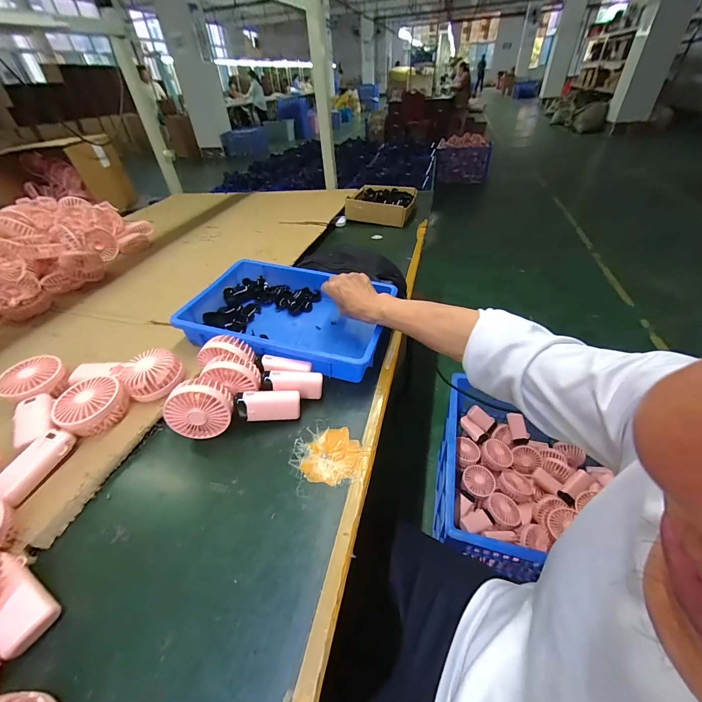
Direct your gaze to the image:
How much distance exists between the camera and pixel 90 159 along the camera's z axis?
1141 mm

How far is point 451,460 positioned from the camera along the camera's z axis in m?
0.756

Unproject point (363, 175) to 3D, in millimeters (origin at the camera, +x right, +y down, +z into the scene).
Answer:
(102, -1389, 2559)

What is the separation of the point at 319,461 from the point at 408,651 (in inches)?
11.53

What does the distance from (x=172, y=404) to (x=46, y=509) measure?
0.589 ft

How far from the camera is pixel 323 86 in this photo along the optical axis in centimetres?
108.4

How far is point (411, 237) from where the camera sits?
39.43 inches

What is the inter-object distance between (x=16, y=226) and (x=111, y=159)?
2.098 feet

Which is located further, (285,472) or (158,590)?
(285,472)

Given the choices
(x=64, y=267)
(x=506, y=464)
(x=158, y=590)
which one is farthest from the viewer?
(x=506, y=464)

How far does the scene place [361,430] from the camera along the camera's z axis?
47.6 centimetres

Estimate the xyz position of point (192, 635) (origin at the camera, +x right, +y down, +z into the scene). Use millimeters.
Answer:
(-150, 269, 305)

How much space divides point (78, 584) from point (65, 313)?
595mm

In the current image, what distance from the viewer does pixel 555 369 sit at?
1.053 feet

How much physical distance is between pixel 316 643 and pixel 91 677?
0.655 ft

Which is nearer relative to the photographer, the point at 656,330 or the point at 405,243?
the point at 405,243

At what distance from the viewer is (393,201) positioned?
1.017 m

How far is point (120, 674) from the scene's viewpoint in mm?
287

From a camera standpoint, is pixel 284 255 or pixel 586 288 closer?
pixel 284 255

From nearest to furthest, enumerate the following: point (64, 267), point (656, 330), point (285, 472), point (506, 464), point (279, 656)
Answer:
1. point (279, 656)
2. point (285, 472)
3. point (64, 267)
4. point (506, 464)
5. point (656, 330)

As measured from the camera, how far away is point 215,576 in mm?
342

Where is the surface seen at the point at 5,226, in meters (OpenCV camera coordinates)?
(-0.825, -0.297, 0.770)

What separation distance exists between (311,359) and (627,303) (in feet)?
7.215
